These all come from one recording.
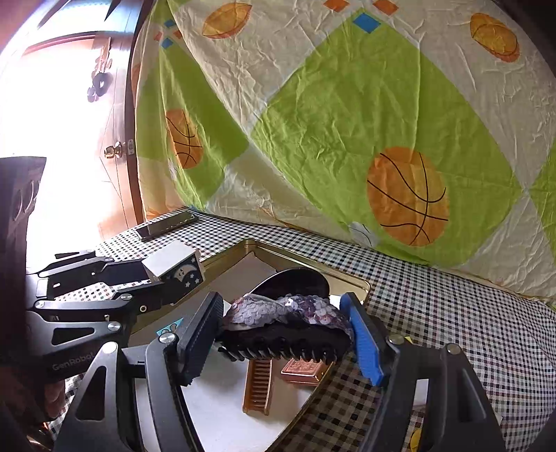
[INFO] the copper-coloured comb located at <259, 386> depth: 15 centimeters.
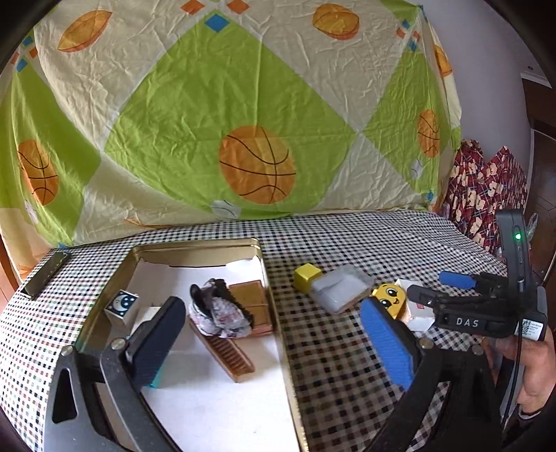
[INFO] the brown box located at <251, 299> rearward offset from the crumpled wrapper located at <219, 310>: 5 centimeters.
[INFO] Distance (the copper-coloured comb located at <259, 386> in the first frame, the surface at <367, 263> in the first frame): 28 centimeters.
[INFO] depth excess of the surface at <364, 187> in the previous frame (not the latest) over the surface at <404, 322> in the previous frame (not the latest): 9 centimeters.
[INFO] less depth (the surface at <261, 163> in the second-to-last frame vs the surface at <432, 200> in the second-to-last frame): The surface at <432, 200> in the second-to-last frame.
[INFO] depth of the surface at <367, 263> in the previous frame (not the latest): 36 centimeters.
